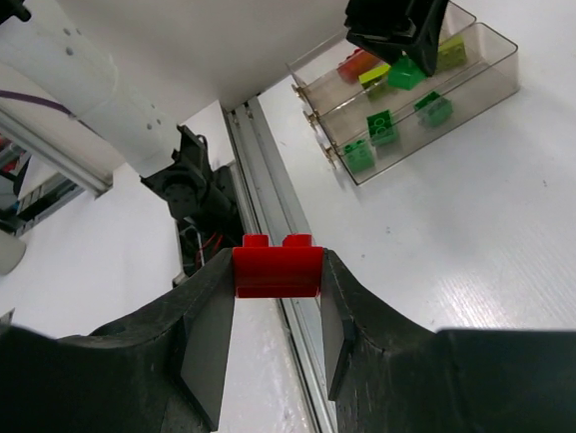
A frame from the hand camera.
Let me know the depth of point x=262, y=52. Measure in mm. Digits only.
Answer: 712
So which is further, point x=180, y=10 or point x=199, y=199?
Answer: point x=180, y=10
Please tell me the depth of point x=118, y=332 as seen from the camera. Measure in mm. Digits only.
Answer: 72
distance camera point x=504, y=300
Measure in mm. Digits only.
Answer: 345
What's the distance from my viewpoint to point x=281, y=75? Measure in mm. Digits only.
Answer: 751
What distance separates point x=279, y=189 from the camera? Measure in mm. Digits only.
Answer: 564
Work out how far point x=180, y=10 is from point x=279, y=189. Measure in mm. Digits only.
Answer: 346
